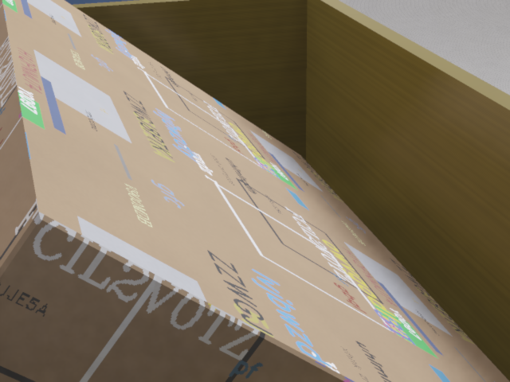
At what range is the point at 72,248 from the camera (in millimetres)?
173

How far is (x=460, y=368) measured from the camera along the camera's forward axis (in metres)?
0.287

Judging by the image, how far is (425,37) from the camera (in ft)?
13.799

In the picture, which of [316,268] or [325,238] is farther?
[325,238]

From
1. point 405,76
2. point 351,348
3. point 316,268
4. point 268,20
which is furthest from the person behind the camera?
point 268,20

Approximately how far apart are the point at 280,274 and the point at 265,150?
0.667ft

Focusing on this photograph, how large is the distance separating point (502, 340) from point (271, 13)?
0.253m

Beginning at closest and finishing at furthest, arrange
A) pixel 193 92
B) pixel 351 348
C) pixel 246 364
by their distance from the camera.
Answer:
pixel 246 364
pixel 351 348
pixel 193 92

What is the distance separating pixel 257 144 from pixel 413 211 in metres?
0.078

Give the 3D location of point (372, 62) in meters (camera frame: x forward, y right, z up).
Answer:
(0.463, 0.057, 0.062)

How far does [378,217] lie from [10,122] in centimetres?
28.1

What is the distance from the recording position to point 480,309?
38.2 cm

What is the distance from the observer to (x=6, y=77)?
0.852 feet

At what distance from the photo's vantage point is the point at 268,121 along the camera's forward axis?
1.867 feet

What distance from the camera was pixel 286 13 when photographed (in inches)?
21.55

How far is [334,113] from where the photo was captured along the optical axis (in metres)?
0.525

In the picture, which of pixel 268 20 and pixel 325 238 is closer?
pixel 325 238

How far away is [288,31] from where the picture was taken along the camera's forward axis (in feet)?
1.809

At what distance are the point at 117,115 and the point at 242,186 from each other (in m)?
0.053

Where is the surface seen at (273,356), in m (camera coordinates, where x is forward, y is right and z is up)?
(0.193, 0.004, -0.033)

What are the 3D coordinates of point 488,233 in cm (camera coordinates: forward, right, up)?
(36.9, 9.0, -1.6)

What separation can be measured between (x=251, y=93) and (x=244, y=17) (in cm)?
4.5

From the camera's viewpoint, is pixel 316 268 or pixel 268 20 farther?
pixel 268 20
